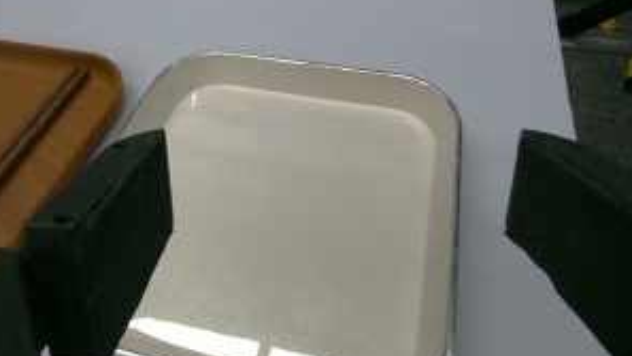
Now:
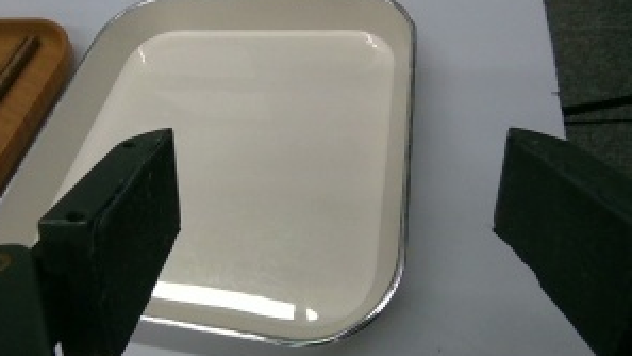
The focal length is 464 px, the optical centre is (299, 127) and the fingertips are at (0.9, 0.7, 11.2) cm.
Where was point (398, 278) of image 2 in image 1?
out of view
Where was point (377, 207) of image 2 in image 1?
[418, 285]
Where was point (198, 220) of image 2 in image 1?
[240, 274]
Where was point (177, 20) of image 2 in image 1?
[229, 74]
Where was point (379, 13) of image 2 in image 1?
[425, 99]
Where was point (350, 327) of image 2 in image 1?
out of view
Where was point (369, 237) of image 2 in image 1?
[411, 316]
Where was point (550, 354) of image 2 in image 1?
out of view
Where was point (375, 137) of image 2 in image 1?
[417, 217]
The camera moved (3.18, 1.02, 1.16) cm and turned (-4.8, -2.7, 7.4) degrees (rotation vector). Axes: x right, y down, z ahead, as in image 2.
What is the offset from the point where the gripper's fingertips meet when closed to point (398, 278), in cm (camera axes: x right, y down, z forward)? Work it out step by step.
Same point in image 1: out of view, so can't triangulate
Estimated depth: about 13.1 cm
Right of the camera = (x - centre x) * depth / focal length = (398 - 299) * 13.1 / 464 = 2.8 cm
Down from the camera = (y - centre y) * depth / focal length = (278 - 127) * 13.1 / 464 = 4.3 cm
From the fingertips = (right, down, depth) - fingertips = (2.8, 4.3, 13.1) - (0.9, 0.7, 11.2) = (1.9, 3.6, 1.9) cm
Between the fingers? no
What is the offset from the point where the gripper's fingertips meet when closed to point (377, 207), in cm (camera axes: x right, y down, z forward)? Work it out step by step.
Same point in image 1: (418, 285)
Lens distortion: small
With the camera's turn undone = (418, 285) rotated by (4.8, 2.7, -7.4) degrees = (455, 227)
Shift in x = 455 - 377 = 78 px
Pixels from centre = 455 - 299 = 156 px
Depth = (focal length * move right - pixels from centre * move ahead) / shift = (464 * 3.18 - 156 * 1.16) / 78 = (1475.52 - 180.96) / 78 = 1294.56 / 78 = 16.6 cm
Right of the camera = (x - centre x) * depth / focal length = (377 - 299) * 16.6 / 464 = 2.8 cm
Down from the camera = (y - centre y) * depth / focal length = (207 - 127) * 16.6 / 464 = 2.9 cm
From the fingertips = (right, down, depth) - fingertips = (2.8, 2.9, 16.6) - (0.9, 0.7, 11.2) = (1.9, 2.2, 5.4) cm
Between the fingers? no
